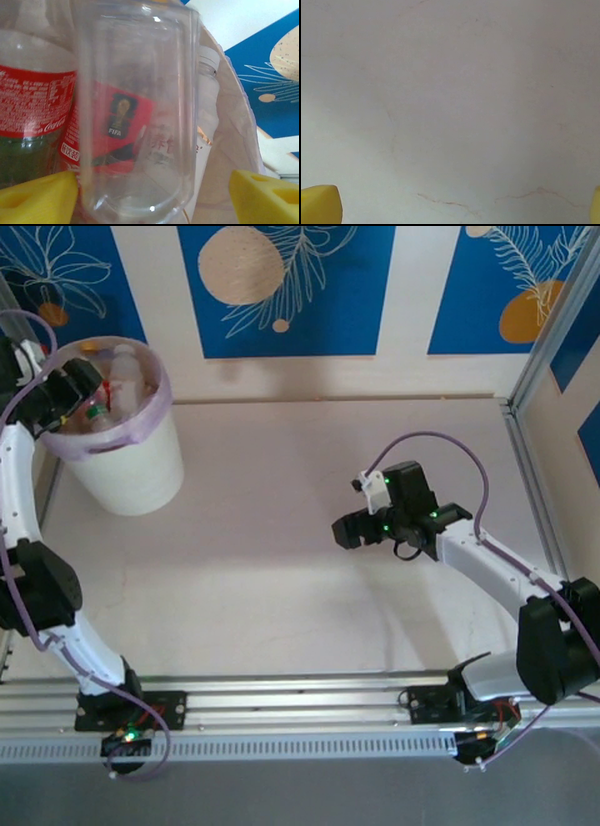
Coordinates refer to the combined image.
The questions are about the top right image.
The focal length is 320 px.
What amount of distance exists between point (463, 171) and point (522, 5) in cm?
12.4

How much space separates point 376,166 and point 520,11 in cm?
15.3

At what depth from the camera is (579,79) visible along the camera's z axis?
203 millimetres

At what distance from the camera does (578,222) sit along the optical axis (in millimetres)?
190

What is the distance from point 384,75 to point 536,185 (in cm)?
13.7

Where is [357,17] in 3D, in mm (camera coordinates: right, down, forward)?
(-78, -80, 263)

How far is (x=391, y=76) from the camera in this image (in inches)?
9.58

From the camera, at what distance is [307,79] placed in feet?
0.874

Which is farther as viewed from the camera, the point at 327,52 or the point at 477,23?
the point at 327,52

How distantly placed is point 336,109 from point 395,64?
60 mm

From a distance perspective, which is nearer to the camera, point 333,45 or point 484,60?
point 484,60

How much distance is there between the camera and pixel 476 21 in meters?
0.231

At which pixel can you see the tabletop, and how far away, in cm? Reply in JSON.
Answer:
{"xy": [463, 56], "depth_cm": 22.9}

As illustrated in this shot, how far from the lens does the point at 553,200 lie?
0.642 ft

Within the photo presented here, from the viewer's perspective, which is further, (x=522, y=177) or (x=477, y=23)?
(x=477, y=23)

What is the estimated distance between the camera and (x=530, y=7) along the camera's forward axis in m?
0.220

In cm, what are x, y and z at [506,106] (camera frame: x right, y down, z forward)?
(3.8, -0.4, 21.4)

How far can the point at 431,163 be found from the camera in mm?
223
